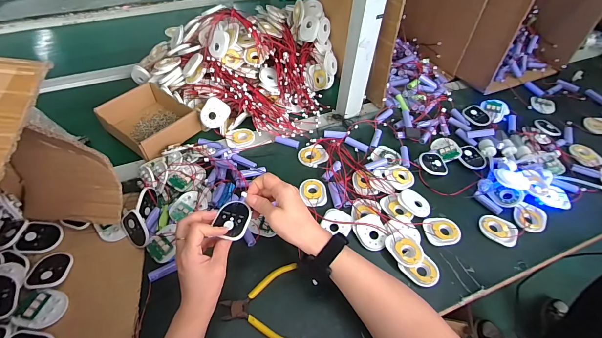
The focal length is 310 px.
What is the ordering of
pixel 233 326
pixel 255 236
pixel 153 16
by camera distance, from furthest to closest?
1. pixel 153 16
2. pixel 255 236
3. pixel 233 326

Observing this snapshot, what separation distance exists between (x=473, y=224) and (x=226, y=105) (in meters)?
0.501

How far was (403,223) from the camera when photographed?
513mm

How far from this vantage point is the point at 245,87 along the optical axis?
0.637 meters

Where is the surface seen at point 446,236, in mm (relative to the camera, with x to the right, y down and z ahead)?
(240, 111, 505)

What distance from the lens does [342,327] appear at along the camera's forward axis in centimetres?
42.0

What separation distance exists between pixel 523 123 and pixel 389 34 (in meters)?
0.359

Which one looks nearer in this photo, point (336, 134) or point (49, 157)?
point (49, 157)

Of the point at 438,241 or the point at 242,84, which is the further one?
the point at 242,84

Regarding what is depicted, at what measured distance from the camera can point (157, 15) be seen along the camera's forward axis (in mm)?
1042

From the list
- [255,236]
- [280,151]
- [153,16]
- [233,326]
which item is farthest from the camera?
[153,16]

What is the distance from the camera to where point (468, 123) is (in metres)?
0.661

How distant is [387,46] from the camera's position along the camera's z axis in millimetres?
602

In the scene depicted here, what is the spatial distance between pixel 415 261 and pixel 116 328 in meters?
0.429

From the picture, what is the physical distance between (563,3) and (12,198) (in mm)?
1203

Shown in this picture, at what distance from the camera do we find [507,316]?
3.344 ft

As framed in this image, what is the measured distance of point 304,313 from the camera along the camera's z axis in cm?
43.2

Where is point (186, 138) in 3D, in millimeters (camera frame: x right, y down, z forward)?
(-230, -60, 616)

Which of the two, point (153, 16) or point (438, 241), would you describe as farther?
point (153, 16)

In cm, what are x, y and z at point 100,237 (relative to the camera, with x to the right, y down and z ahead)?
(-31.1, 10.7, 47.6)

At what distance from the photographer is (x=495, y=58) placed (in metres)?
0.670

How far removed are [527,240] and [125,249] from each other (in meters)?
0.639

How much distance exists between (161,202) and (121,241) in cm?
8.5
